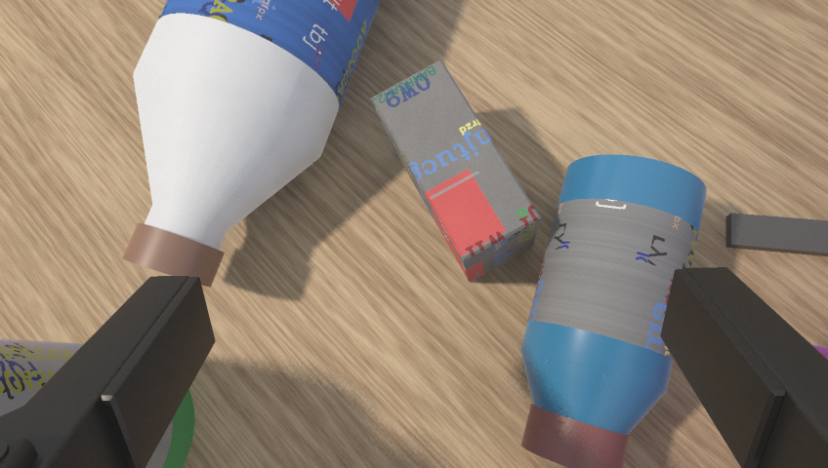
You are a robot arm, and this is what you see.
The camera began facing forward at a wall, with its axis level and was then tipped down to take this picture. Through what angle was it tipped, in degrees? 74 deg.
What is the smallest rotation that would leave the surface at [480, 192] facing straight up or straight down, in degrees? 0 deg.
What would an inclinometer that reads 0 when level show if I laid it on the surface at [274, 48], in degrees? 41 deg.
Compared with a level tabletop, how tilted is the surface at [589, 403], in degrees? 27 deg.
